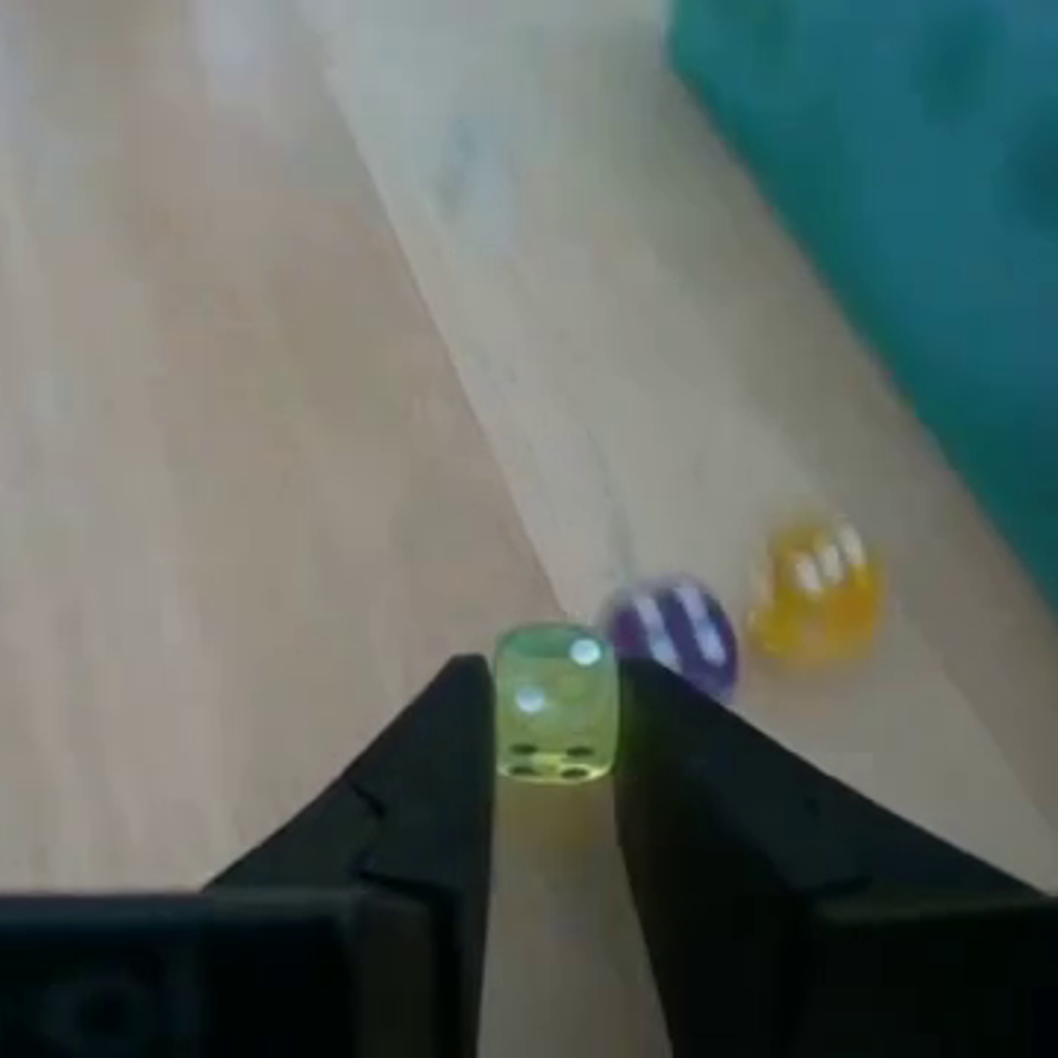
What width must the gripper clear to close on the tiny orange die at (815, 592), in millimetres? 16
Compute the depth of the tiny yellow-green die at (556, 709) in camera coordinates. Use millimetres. 101
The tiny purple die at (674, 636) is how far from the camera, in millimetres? 115
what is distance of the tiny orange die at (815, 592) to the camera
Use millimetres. 126
